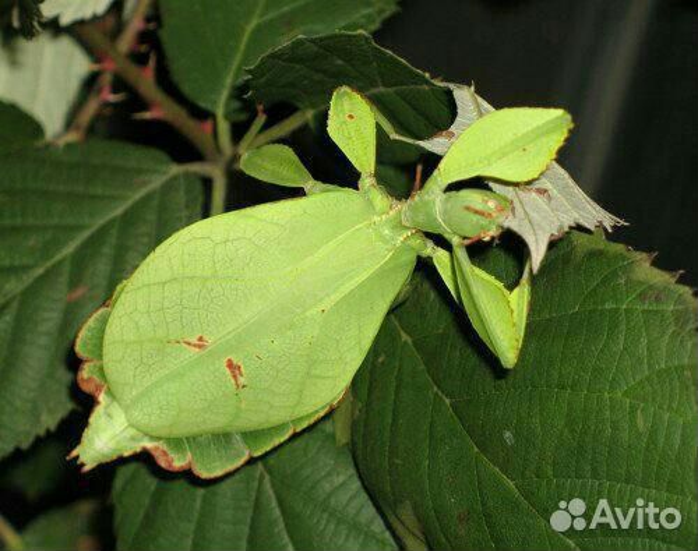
Operator: Estimate the camera's range to the camouflaged insect @ (292, 293). No need to be exact.
Robot: approximately 20 cm
Operator: Estimate the camera's range to point (342, 348). No need to be exact.
Robot: approximately 20 cm
Operator: Estimate the camera's range to point (191, 285). No need to be exact.
Robot: approximately 20 cm
Operator: Estimate the camera's range to point (272, 254). No need to be exact.
Robot: approximately 20 cm
Operator: Estimate the camera's range to point (76, 242). No need to be exact.
Robot: approximately 26 cm
Operator: Quick check: how far is point (342, 348) from point (272, 254)? No need to be exact.
Robot: approximately 2 cm
